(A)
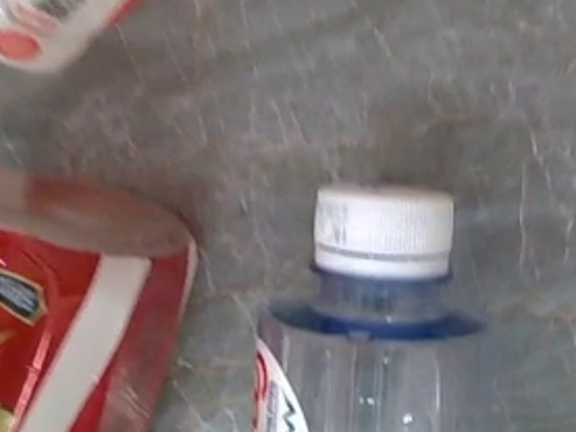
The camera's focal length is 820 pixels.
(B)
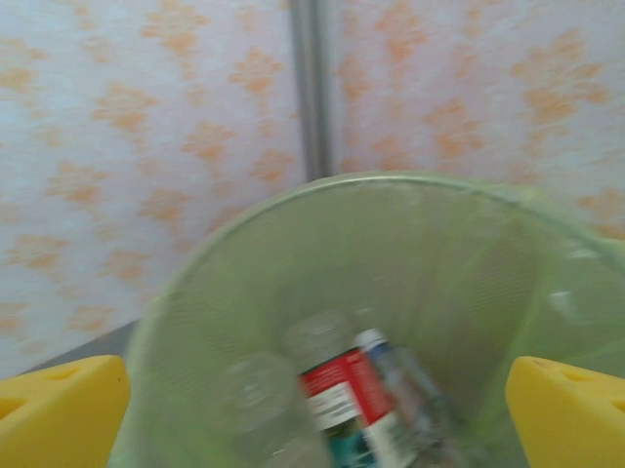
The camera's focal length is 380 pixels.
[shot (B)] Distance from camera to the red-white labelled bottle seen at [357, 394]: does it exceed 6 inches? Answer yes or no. Yes
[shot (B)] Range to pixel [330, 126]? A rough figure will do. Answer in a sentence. I'd estimate 19 inches.
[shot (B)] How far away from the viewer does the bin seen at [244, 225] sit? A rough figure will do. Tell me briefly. 10 inches from the camera.
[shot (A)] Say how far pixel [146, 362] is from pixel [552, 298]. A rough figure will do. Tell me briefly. Around 4 inches, point to point.
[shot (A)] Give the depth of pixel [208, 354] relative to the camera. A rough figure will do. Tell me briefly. Somewhere near 9 inches.
